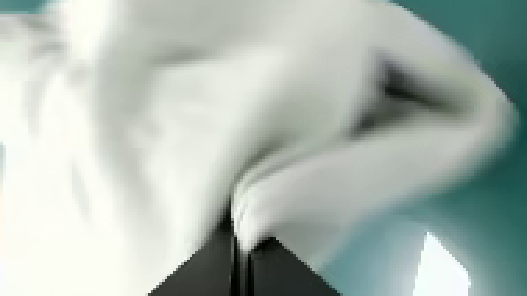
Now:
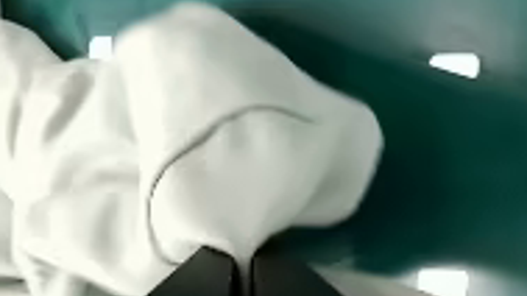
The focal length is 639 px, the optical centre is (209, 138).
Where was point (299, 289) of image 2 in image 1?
on the gripper
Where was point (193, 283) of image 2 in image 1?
on the gripper
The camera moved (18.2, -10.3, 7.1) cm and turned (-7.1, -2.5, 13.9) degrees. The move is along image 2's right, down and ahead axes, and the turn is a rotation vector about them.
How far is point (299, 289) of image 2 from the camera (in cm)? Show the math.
Match in image 1: it moves with the camera, so can't triangulate
Estimated depth: about 12.5 cm
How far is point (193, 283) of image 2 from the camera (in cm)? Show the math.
Match in image 1: it moves with the camera, so can't triangulate
Estimated depth: about 12.8 cm
